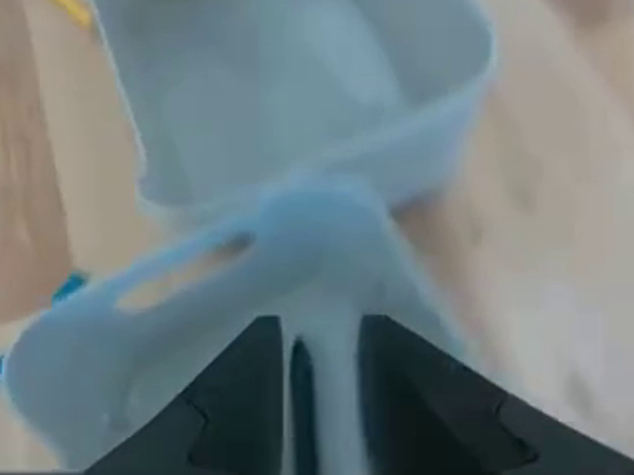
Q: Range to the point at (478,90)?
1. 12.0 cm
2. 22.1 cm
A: 2.
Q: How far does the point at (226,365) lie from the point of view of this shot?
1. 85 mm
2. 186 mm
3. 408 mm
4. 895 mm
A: 1.
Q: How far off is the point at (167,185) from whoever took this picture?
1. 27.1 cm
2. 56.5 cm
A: 1.
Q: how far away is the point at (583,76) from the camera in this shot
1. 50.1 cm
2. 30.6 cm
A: 2.
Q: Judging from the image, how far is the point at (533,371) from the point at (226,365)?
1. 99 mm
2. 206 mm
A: 2.
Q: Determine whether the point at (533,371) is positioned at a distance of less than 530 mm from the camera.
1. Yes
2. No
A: 1.
